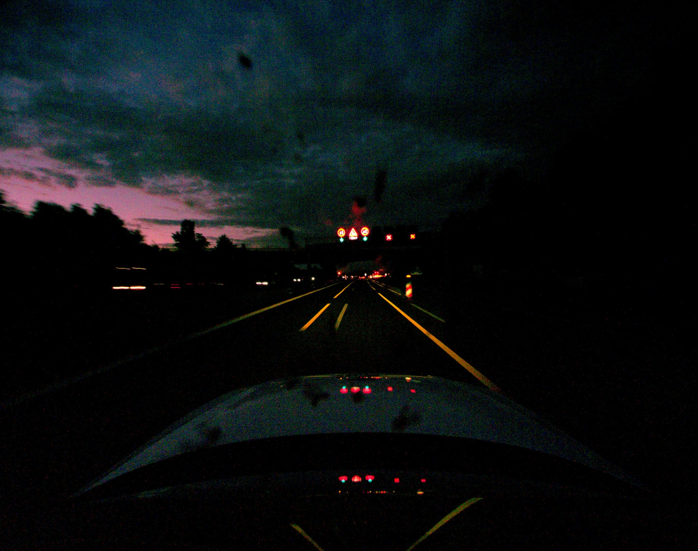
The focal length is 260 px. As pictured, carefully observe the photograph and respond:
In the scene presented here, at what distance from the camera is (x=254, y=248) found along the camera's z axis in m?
58.4

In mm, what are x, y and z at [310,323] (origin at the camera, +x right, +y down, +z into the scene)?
(-1425, 1598, 8586)

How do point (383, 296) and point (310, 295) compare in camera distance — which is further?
point (310, 295)

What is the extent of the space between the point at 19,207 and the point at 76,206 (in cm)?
1114

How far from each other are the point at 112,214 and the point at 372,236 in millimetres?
43772

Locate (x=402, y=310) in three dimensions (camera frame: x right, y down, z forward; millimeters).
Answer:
(2131, 1573, 11379)

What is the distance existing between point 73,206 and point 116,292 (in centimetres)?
2037

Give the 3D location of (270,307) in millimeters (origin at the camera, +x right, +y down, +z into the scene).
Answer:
(-4108, 1665, 12923)

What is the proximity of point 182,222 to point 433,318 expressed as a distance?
80.5 metres

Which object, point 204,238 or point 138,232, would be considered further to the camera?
point 204,238

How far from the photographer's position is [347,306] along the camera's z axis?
1294 cm

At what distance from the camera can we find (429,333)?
677 cm

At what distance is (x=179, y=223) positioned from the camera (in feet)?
230

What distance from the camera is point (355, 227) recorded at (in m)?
39.8

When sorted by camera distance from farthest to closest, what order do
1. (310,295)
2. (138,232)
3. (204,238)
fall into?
(204,238) > (138,232) > (310,295)

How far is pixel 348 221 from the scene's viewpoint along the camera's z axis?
3973 cm

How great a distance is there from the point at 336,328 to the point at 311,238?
3399 cm

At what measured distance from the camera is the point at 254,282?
7010cm

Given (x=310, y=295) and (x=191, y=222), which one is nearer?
(x=310, y=295)

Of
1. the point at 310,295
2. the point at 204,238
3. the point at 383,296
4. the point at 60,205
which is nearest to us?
the point at 383,296

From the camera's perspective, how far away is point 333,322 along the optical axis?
8.53 meters

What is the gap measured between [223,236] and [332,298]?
231 feet

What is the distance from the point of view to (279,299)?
1736cm
